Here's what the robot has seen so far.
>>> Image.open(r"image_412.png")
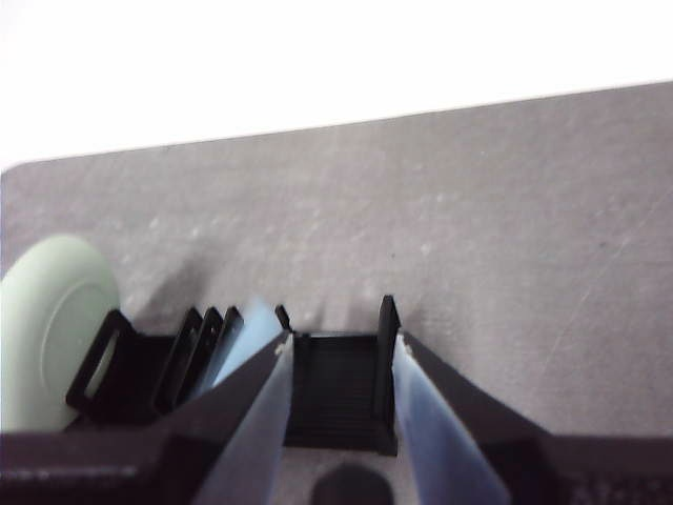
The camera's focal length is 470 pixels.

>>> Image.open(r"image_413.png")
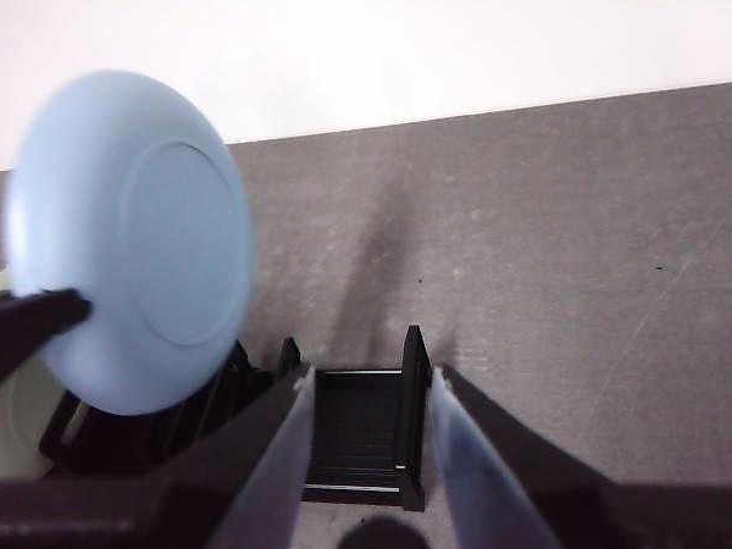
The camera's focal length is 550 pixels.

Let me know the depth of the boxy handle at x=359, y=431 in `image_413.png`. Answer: 471 millimeters
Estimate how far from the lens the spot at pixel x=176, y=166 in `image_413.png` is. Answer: 310 millimeters
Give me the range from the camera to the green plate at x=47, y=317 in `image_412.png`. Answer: 405 millimeters
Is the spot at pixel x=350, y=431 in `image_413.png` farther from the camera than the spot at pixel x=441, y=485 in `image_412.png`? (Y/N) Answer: Y
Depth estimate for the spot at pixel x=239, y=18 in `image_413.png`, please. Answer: 694 millimeters
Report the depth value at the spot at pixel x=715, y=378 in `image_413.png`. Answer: 435 millimeters
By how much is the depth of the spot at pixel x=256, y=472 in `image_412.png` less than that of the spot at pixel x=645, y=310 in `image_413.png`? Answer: 394 millimeters
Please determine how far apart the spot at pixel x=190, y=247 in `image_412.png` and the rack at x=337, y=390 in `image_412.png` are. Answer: 319 millimeters
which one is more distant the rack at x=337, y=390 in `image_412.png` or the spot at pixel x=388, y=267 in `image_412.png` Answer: the spot at pixel x=388, y=267 in `image_412.png`
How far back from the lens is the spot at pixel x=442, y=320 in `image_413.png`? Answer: 533 millimeters
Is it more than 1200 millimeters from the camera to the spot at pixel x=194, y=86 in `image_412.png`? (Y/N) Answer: N
